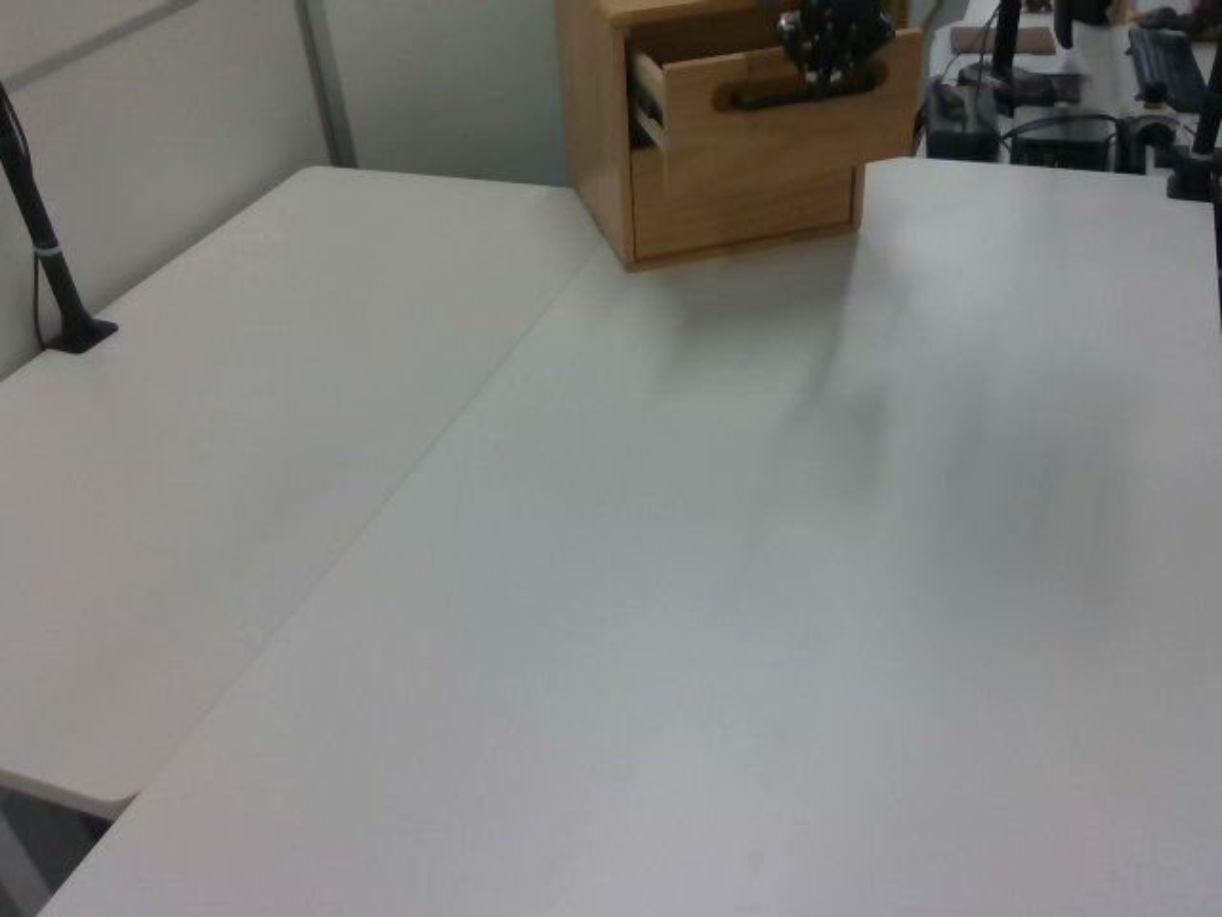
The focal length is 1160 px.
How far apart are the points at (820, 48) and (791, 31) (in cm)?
3.5
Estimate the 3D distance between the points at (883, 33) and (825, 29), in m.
0.07
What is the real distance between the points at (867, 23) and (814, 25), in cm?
5.7
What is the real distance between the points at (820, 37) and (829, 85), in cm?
7.4
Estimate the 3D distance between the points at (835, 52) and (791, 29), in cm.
5.7
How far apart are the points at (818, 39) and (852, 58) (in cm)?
5.0
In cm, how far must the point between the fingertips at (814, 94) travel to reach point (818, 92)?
1.5
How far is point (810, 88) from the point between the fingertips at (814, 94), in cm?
1.8
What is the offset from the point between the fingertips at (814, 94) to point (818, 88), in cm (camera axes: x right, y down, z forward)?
0.0, 0.0, -2.1
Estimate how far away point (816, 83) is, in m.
1.25
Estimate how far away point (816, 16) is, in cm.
118.1
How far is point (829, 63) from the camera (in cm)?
123.8
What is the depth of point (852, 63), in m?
1.24
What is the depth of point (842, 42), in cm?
120.6
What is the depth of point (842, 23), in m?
1.19
